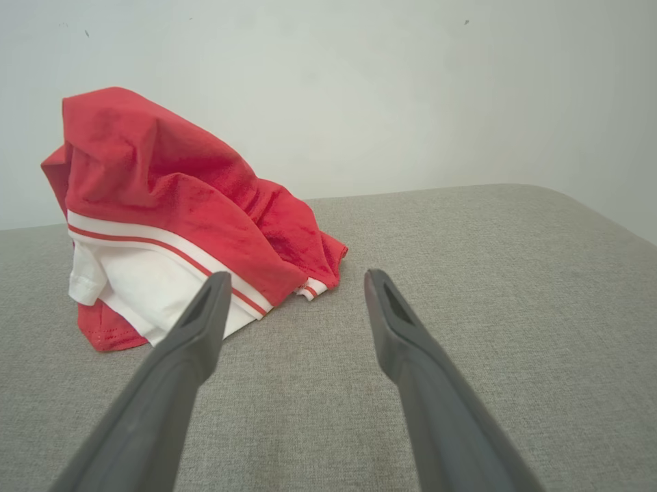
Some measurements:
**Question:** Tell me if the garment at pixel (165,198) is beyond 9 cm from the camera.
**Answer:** yep

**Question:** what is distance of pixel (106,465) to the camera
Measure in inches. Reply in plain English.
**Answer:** Pixel (106,465) lies at roughly 2.0 in from the camera.

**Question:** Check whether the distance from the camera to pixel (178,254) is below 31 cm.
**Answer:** yep

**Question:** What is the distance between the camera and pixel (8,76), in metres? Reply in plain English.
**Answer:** The distance from the camera to pixel (8,76) is 0.519 m.

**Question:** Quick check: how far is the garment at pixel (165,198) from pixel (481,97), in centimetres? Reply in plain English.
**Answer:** The garment at pixel (165,198) and pixel (481,97) are 54.0 cm apart.

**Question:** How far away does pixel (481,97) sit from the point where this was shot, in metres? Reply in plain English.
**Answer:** In camera coordinates, pixel (481,97) has a depth of 0.570 m.

